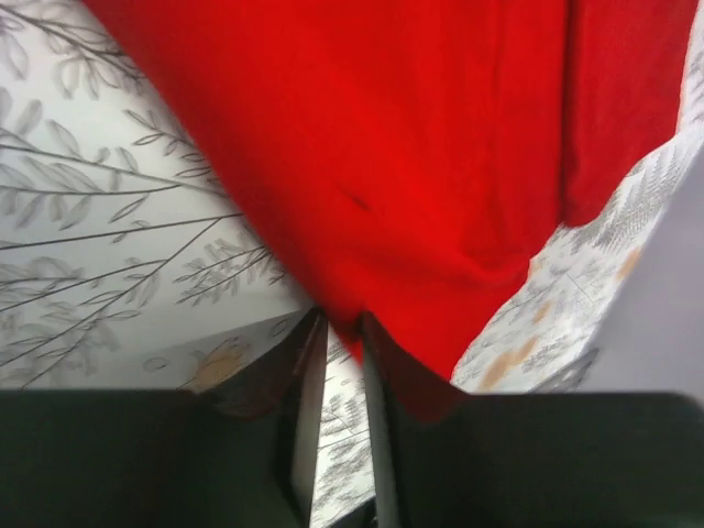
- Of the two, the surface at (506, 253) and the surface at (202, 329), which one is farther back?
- the surface at (506, 253)
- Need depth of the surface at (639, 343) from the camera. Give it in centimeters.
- 48.3 cm
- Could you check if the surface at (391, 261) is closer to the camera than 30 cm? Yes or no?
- yes
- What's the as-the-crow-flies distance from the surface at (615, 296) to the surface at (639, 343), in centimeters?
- 7.4 cm
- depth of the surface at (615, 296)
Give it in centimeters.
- 46.0 cm
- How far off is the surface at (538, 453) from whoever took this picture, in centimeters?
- 3.0 cm
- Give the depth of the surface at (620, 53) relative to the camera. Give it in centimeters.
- 19.1 cm
